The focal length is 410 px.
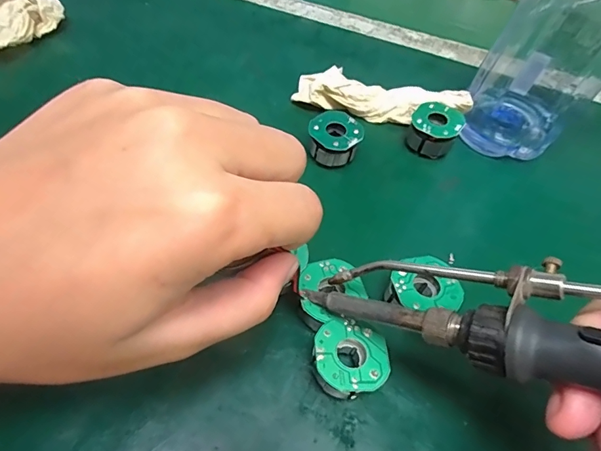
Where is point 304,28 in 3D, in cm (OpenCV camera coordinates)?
(0.1, -16.4, 34.6)

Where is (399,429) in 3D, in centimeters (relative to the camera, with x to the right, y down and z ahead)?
(4.1, 8.6, 17.6)

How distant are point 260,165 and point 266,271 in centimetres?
3.7

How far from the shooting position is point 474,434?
18.0 centimetres

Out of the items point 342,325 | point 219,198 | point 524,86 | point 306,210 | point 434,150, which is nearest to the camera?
point 219,198

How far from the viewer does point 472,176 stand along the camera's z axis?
27.2 centimetres

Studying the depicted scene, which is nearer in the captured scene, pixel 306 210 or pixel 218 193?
pixel 218 193

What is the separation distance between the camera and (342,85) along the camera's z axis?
0.919ft

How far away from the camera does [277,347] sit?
0.189m

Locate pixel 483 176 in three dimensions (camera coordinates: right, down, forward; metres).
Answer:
(0.114, -0.031, 0.273)

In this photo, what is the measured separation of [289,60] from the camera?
32.5 centimetres

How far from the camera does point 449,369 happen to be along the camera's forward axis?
0.663 ft

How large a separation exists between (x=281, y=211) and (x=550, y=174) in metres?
0.238

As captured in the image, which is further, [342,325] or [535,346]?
[342,325]

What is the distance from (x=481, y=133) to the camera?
28.9cm

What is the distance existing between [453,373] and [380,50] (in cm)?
25.3

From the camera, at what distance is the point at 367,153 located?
273 millimetres

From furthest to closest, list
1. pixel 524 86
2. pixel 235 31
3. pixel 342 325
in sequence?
pixel 235 31
pixel 524 86
pixel 342 325

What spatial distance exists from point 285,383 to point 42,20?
33.1cm

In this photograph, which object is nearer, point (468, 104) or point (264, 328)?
point (264, 328)

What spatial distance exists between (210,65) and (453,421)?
27.7 cm

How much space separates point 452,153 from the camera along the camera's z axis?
0.280 m
